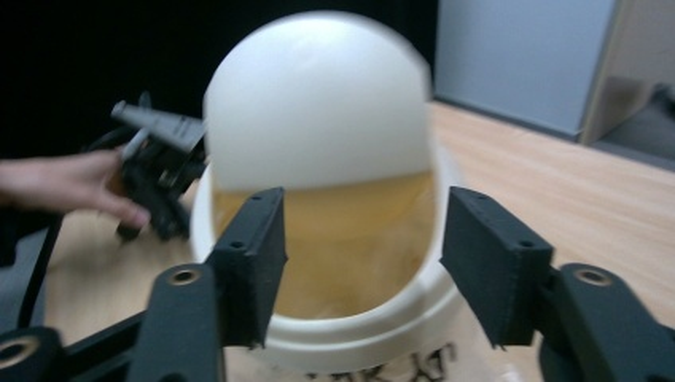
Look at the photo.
### Between point x=172, y=48 and point x=306, y=42, which is further from where the shot was taken?
point x=172, y=48

### Between point x=621, y=70 and point x=308, y=75, which is further from where the shot was taken?
point x=621, y=70

### Between point x=417, y=320 and point x=120, y=72, which is further from where the shot was taken?
point x=120, y=72

### Please report the distance between the lens and point x=67, y=300.
about 34.5 centimeters

### How far do you reckon point x=308, y=75 is from point x=172, y=48?
about 96.4 centimeters

### Give me the direct distance from point x=120, y=72 to point x=67, y=300.
about 72.2 centimeters

